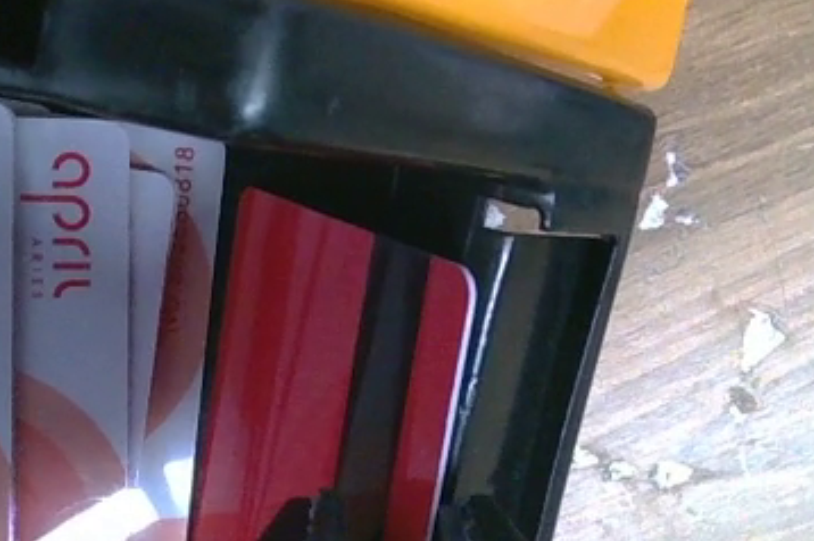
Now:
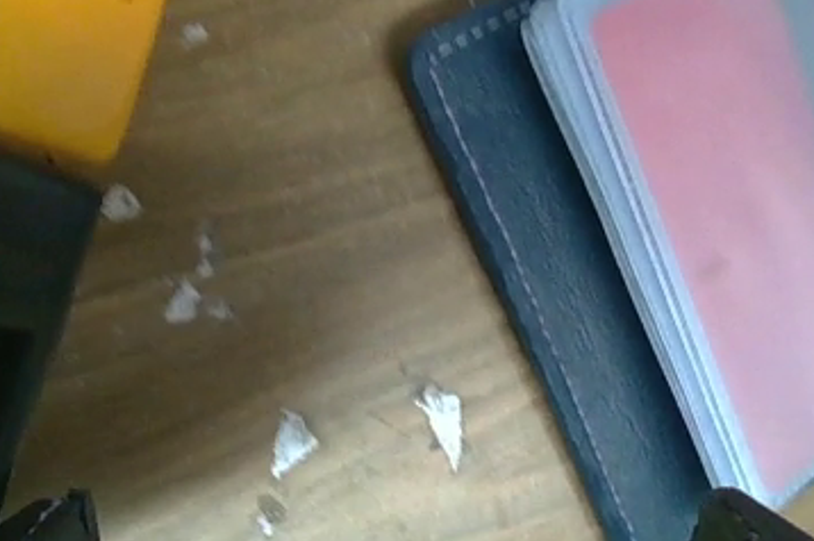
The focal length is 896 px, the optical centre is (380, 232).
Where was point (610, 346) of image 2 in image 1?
out of view
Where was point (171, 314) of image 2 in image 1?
[644, 224]
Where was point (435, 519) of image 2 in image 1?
out of view
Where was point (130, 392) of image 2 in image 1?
hidden
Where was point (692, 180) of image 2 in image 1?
out of view
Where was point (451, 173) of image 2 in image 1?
out of view
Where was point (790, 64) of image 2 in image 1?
out of view
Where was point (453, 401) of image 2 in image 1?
out of view
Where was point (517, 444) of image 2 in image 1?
out of view
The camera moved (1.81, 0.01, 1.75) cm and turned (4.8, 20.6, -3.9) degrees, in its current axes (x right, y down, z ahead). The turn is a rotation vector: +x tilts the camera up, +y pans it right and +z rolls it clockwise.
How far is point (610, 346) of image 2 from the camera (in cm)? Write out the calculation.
Match in image 1: out of view, so can't triangulate
Estimated depth ≈ 14.3 cm
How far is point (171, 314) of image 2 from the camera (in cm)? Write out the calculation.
Match in image 1: (644, 224)
Lens distortion: small
Without the rotation = (644, 224) rotated by (-4.8, -20.6, 3.9) degrees = (312, 305)
Disparity in x = 312 - 171 = 141 px
Pixels from centre = 312 - 380 = -68 px
Depth = (focal length · move right - pixels from centre · move ahead) / disparity = (896 · 1.81 - (-68) · 1.75) / 141 = (1621.76 - (-119)) / 141 = 1740.76 / 141 = 12.3 cm
